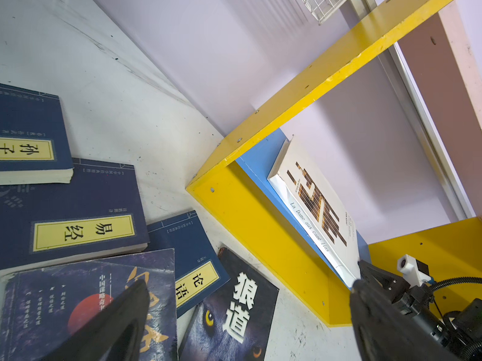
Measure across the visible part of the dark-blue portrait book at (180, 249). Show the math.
Real span ≈ 12.8 cm
Edges: (166, 219), (204, 297)
Span in pixels = √((204 − 166)² + (297 − 219)²) = 87 px
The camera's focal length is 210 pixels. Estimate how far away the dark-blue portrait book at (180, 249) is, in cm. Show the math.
Distance from the camera = focal length × real span ÷ span in pixels = 210 × 12.8 ÷ 87 = 30.9 cm
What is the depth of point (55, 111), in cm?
27.9
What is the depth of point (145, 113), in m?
0.41
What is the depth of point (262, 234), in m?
0.49
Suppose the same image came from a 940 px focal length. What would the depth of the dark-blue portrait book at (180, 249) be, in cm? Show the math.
Distance from the camera = focal length × real span ÷ span in pixels = 940 × 12.8 ÷ 87 = 138.3 cm
